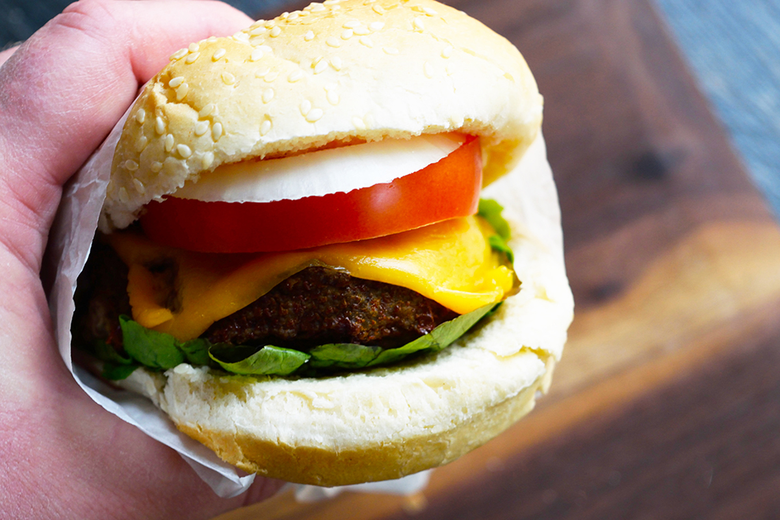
Q1. How far off is point [276, 121] from whoever took this picture in cm?
A1. About 15.2 cm

Q2. Please estimate how far the sesame seed bun at [403, 391] lies from the beef patty at [276, 311]. Use cm.
A2. About 3.2 cm

Q3. The green lettuce at [288, 358] is how far from the camera in cm?
A3. About 16.7 cm

Q4. Depth estimate for the sesame seed bun at [403, 391], please. Use cm.
A4. About 16.6 cm

